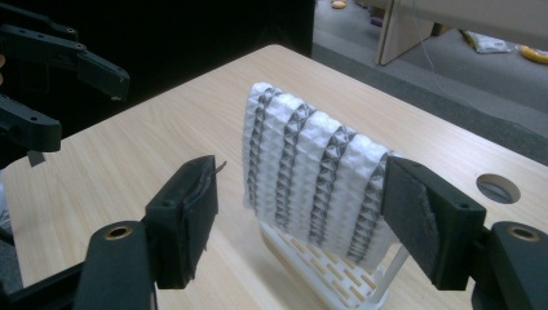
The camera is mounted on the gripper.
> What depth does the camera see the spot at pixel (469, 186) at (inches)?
15 inches
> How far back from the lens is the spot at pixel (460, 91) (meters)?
1.52 meters
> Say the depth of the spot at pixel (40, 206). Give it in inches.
16 inches
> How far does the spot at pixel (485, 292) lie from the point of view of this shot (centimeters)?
6 centimeters
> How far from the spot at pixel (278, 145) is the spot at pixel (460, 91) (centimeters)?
169 centimeters
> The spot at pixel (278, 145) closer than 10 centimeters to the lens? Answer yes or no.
no
